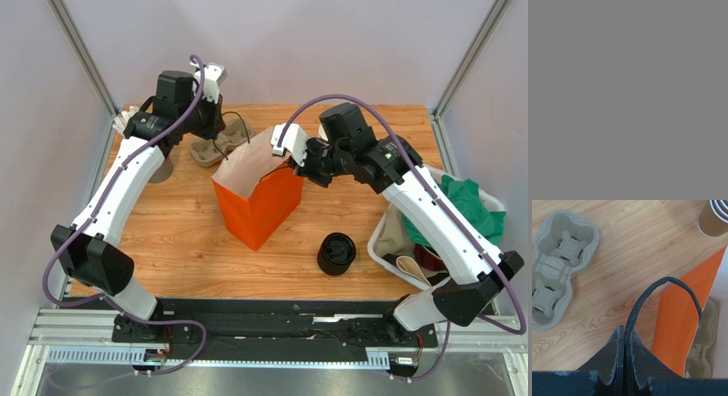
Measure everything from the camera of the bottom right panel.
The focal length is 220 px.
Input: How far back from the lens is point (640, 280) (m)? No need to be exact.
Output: 0.45 metres or so.
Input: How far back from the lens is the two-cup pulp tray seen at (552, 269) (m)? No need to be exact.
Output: 0.37 metres or so.
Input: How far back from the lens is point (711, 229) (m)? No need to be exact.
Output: 0.45 metres or so.
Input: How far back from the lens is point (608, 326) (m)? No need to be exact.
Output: 0.43 metres or so.
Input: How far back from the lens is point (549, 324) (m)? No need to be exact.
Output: 0.36 metres or so.
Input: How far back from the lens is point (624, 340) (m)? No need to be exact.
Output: 0.11 metres or so.
